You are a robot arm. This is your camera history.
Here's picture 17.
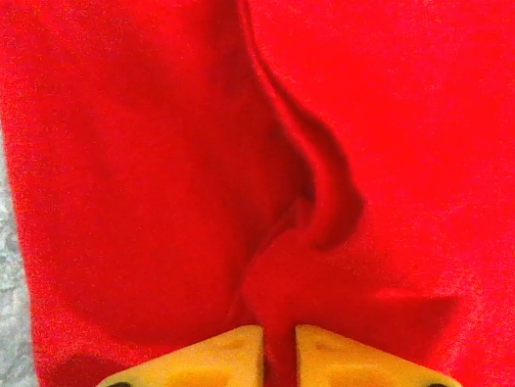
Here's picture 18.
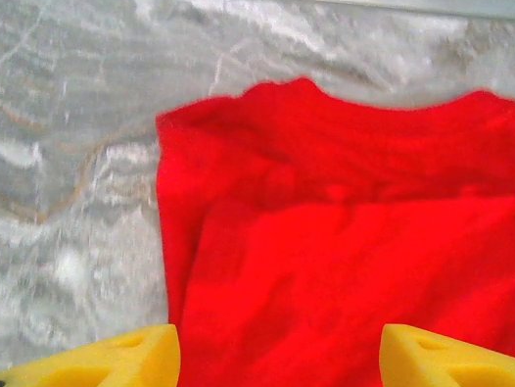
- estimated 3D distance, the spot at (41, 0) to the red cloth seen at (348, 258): 9 in
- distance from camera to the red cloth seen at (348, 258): 8 in
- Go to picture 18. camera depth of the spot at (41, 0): 9 in
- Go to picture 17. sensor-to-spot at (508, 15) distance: 4 in
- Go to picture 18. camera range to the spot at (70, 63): 9 in
